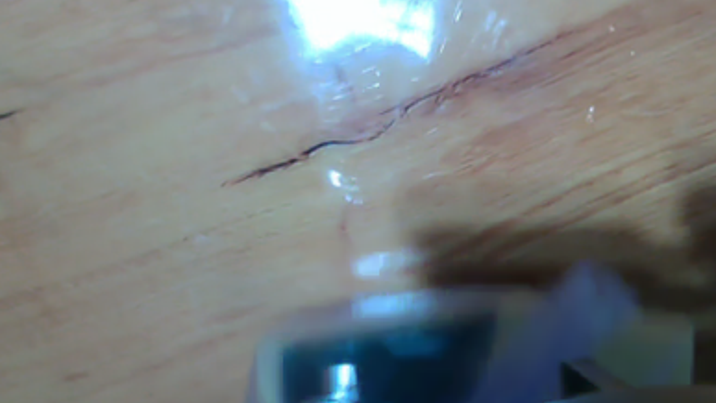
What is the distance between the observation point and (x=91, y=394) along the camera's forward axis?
0.398 metres

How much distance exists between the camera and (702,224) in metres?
0.379

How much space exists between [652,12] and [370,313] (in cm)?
18.1

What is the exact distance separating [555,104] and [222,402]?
0.678ft

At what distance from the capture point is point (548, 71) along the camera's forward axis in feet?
1.223

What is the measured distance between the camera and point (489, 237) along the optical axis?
38.3 cm

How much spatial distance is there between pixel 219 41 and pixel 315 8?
0.151ft

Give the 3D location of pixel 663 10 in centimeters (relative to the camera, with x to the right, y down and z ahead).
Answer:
(13.1, -8.3, 36.8)

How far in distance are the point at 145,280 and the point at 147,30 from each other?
4.57 inches

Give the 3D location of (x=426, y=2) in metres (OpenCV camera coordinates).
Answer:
(0.030, -0.088, 0.371)

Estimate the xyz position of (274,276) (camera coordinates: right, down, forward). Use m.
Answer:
(-0.039, 0.035, 0.388)

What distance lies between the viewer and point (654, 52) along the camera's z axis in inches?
14.58

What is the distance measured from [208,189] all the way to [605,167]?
179mm

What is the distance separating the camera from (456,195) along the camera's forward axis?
0.381 meters

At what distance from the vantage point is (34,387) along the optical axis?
399mm

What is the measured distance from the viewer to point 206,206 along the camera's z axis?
38.5cm

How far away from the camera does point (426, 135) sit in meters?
0.378

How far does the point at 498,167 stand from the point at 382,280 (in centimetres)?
7.4
